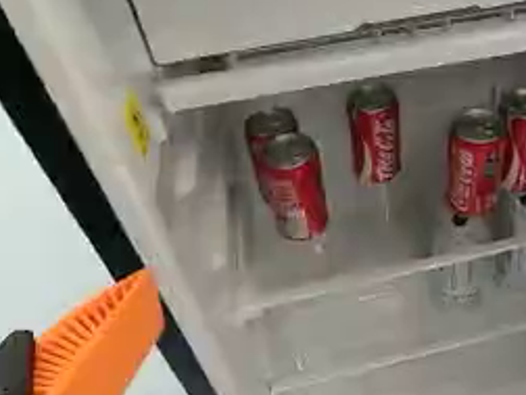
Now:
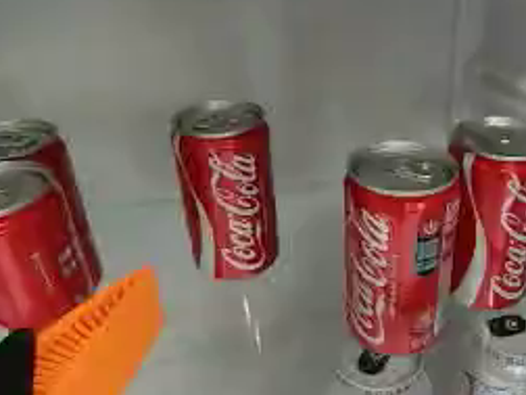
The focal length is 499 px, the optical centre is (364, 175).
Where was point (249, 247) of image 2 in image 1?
[389, 165]
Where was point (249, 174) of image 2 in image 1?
[391, 129]
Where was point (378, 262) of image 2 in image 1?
[467, 172]
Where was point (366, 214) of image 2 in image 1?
[461, 150]
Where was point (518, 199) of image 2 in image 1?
out of view
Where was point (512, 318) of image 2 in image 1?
out of view
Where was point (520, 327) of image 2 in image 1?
out of view
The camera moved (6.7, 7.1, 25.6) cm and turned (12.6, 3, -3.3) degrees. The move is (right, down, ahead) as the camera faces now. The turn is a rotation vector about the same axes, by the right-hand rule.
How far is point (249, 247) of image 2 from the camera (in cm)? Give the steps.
In image 1: (389, 165)
Lens distortion: small
Without the rotation = (389, 165) rotated by (-12.6, -3, 3.3) degrees = (360, 277)
Parallax in x = 360 - 249 = 111 px
Pixels from centre = 360 - 364 = -4 px
Depth = (focal length * move right - pixels from centre * move ahead) / parallax = (499 * 6.7 - (-4) * 25.6) / 111 = (3343.3 - (-102.4)) / 111 = 3445.7 / 111 = 31.0 cm
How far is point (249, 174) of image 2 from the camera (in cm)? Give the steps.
In image 1: (391, 129)
Lens distortion: small
Without the rotation = (391, 129) rotated by (-12.6, -3, 3.3) degrees = (364, 240)
Parallax in x = 364 - 249 = 115 px
Pixels from centre = 364 - 364 = 0 px
Depth = (focal length * move right - pixels from centre * move ahead) / parallax = (499 * 6.7 - 0 * 25.6) / 115 = (3343.3 - 0) / 115 = 3343.3 / 115 = 29.1 cm
